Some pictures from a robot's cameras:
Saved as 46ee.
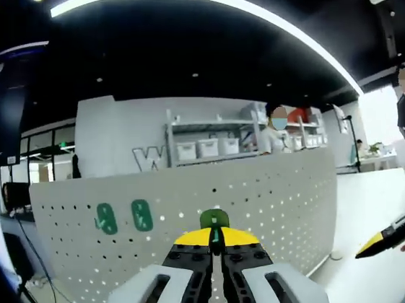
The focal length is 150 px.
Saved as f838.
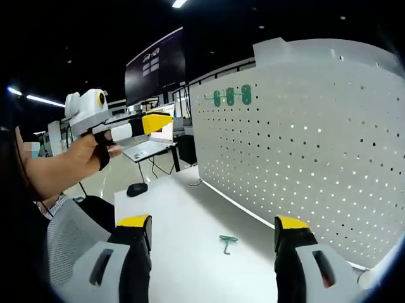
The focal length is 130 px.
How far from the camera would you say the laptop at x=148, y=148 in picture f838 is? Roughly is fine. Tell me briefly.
Its depth is about 0.8 m.

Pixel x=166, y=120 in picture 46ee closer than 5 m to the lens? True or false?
True

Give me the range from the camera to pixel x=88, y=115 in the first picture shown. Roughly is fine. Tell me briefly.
Roughly 2.2 m from the viewpoint.

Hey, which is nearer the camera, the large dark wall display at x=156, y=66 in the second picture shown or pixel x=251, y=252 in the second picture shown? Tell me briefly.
pixel x=251, y=252 in the second picture shown

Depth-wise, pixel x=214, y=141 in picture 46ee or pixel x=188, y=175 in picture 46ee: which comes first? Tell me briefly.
It's pixel x=188, y=175 in picture 46ee.

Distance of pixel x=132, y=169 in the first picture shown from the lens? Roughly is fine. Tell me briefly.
Around 2.4 m.

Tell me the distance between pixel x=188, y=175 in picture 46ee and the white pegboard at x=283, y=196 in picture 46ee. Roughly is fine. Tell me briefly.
Around 0.2 m, point to point.

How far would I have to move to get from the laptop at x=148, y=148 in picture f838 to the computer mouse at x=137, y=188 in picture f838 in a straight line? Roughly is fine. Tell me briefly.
Best guess: 0.3 m.

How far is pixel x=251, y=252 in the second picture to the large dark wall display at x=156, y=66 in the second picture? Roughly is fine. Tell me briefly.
0.9 m or so.

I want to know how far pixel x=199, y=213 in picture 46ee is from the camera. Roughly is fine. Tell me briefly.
Roughly 0.2 m from the viewpoint.

